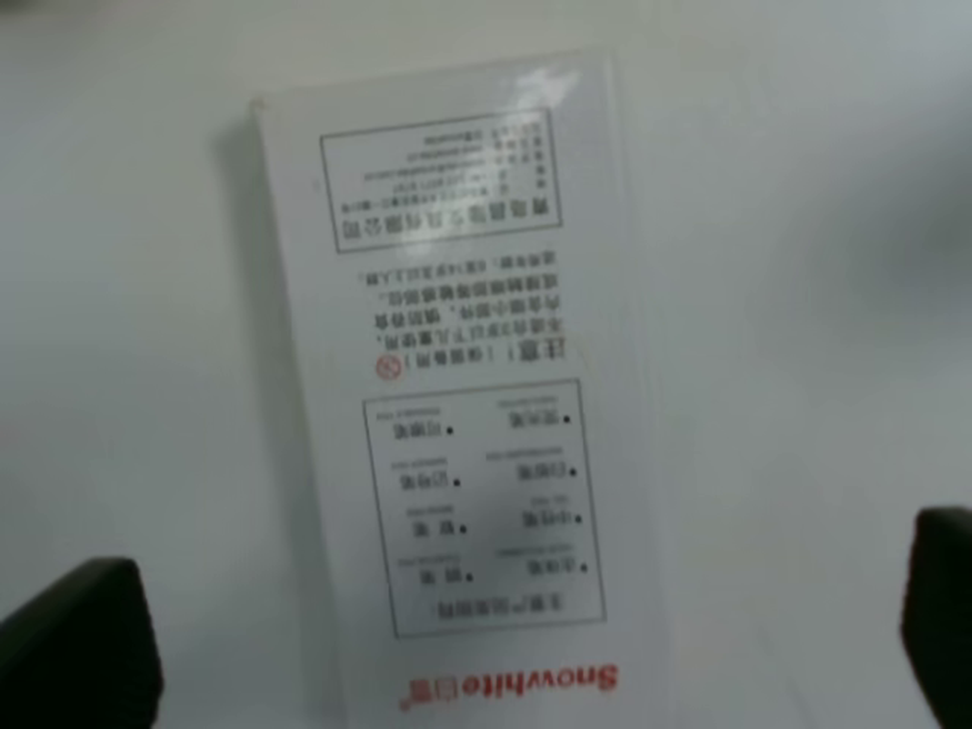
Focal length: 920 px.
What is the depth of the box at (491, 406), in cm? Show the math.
Real size ≈ 7.3 cm
Endpoints: (312, 433), (644, 384)
Apparent size = sqrt((644 - 312)^2 + (433 - 384)^2) = 336 px
Distance from the camera = focal length * real size / apparent size = 920 * 7.3 / 336 = 20.0 cm
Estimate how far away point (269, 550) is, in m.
0.249
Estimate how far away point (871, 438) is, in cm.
22.8
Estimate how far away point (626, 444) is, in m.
0.200
